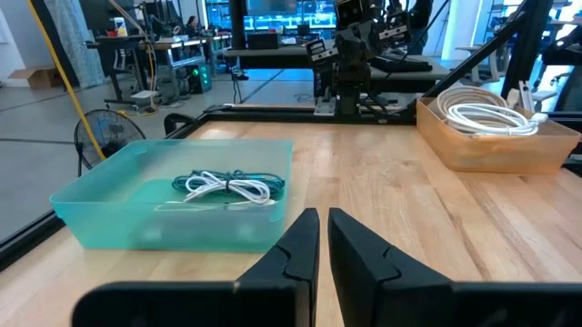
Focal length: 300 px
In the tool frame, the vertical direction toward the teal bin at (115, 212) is down.
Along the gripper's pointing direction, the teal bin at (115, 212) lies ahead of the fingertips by 0.170m.
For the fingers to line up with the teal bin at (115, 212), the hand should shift 0.194m left.
